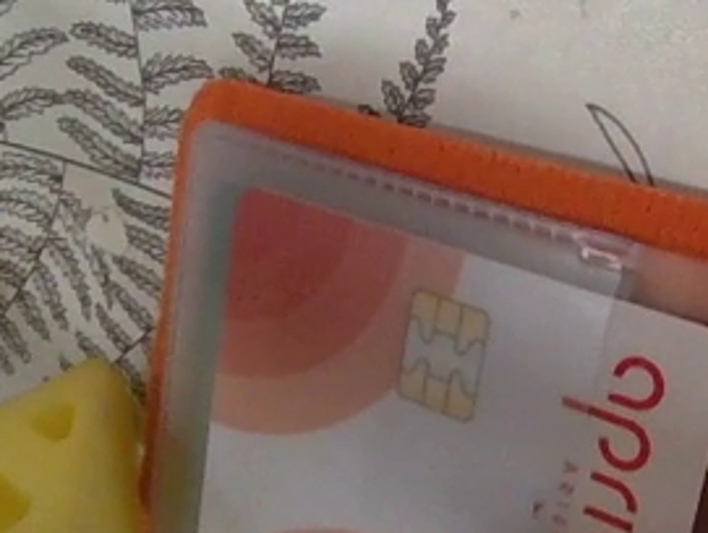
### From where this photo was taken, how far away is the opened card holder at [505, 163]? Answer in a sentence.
The range from the camera to the opened card holder at [505, 163] is 95 millimeters.

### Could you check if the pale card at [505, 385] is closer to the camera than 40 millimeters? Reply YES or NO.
NO

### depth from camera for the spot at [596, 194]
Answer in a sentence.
The spot at [596, 194] appears at a camera distance of 90 millimeters.

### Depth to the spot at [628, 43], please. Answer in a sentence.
Relative to the camera, the spot at [628, 43] sits at a depth of 91 millimeters.

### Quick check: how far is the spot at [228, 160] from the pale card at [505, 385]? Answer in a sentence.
The spot at [228, 160] and the pale card at [505, 385] are 39 millimeters apart.

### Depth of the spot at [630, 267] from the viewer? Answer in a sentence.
The spot at [630, 267] lies at roughly 88 millimeters from the camera.

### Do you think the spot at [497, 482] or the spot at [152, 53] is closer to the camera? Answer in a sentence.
Of the two, the spot at [497, 482] and the spot at [152, 53], the one nearest the camera is the spot at [497, 482].

